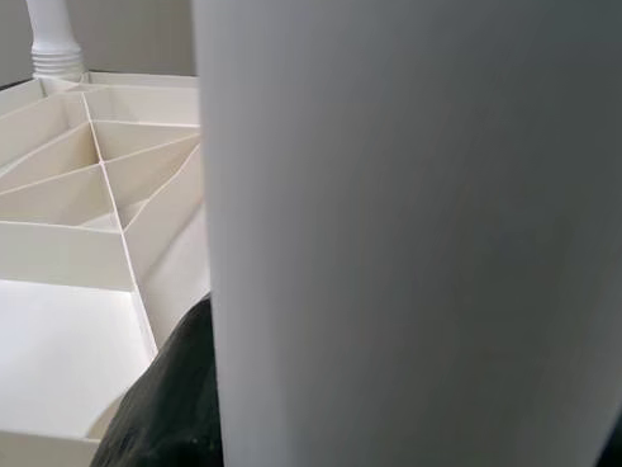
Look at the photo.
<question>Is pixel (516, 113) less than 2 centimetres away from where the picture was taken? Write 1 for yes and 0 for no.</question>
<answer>0</answer>
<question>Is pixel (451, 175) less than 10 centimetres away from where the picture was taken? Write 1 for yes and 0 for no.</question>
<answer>1</answer>
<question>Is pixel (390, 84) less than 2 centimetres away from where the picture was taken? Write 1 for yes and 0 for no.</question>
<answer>0</answer>
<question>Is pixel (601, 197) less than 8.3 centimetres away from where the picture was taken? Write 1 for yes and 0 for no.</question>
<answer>1</answer>
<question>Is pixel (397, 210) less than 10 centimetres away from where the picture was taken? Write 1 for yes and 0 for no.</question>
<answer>1</answer>
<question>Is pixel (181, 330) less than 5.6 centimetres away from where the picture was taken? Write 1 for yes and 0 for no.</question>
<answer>0</answer>
